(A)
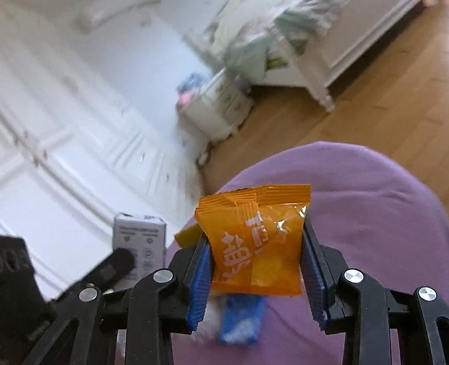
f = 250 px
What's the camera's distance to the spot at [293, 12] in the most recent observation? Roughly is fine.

4 ft.

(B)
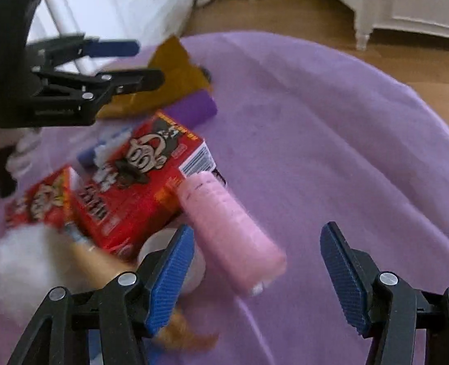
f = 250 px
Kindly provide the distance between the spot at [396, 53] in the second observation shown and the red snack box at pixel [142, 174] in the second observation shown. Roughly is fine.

5 ft.

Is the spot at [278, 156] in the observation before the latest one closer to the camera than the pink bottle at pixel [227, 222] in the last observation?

No.

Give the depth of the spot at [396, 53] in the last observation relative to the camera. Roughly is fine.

4 ft.

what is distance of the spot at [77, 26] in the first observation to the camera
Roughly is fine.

7 ft.

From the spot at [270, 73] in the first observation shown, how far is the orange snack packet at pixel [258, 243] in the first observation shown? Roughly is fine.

7 ft.

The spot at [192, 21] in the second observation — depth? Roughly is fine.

6 ft.

